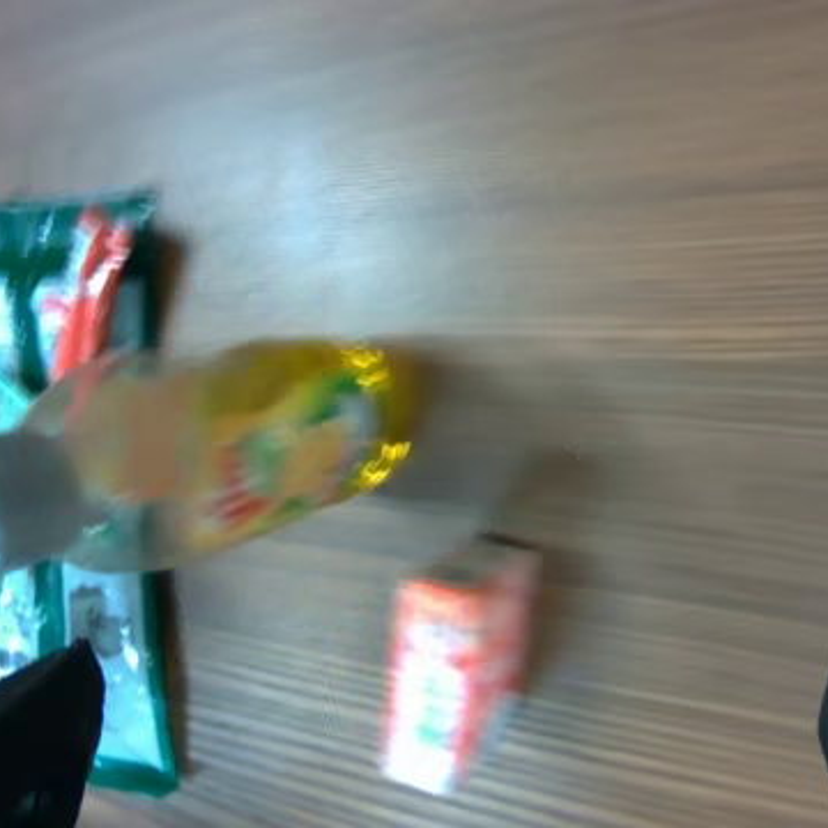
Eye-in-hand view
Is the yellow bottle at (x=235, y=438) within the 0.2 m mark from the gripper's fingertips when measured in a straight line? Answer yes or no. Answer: Yes
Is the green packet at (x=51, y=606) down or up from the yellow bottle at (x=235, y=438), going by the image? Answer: Down
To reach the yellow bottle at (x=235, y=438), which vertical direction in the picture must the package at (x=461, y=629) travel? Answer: Up
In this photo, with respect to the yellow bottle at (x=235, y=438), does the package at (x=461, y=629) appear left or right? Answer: Right
